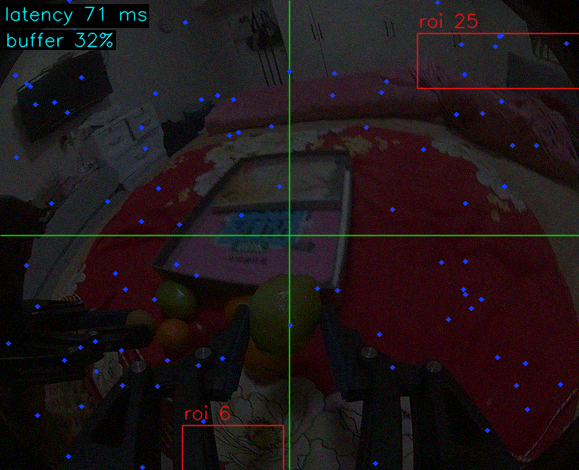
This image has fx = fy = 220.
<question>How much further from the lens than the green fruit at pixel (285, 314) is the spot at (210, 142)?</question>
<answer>About 61.2cm</answer>
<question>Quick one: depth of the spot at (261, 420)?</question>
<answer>About 13.9cm</answer>
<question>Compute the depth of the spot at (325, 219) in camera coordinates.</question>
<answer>About 28.2cm</answer>
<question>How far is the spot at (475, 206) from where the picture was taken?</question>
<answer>About 22.1cm</answer>
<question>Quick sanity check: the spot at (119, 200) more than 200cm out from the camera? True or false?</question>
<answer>False</answer>
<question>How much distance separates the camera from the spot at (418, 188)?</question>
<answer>About 27.6cm</answer>
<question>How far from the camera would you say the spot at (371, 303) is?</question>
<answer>About 18.7cm</answer>
